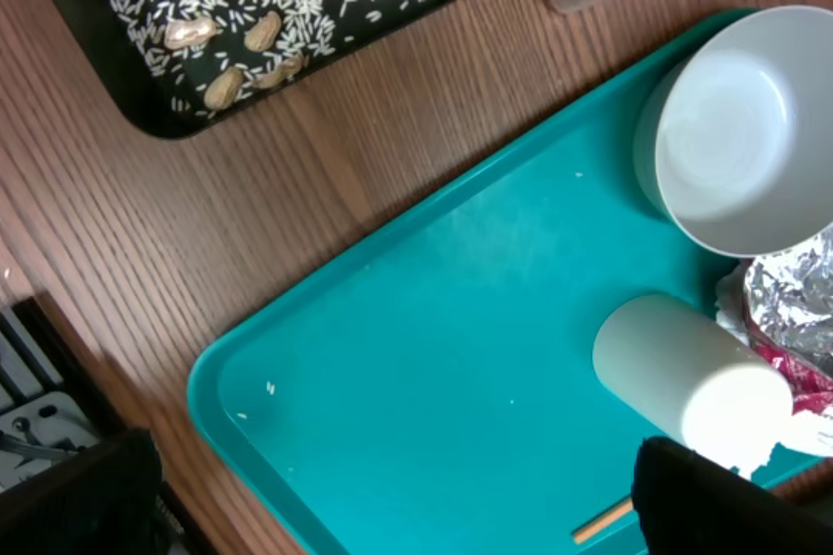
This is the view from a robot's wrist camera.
in the frame, does the bowl at x=767, y=125 sit left or right of the black tray at x=244, y=45?
[A] right [B] left

[A]

Quick one: down or up in the image to get the gripper clear of the black tray at x=244, y=45?
[A] down [B] up

[A]

If the gripper moves 0.1 m straight forward, do its fingertips undershoot the position level with the black tray at x=244, y=45?
[A] Yes [B] No

[A]

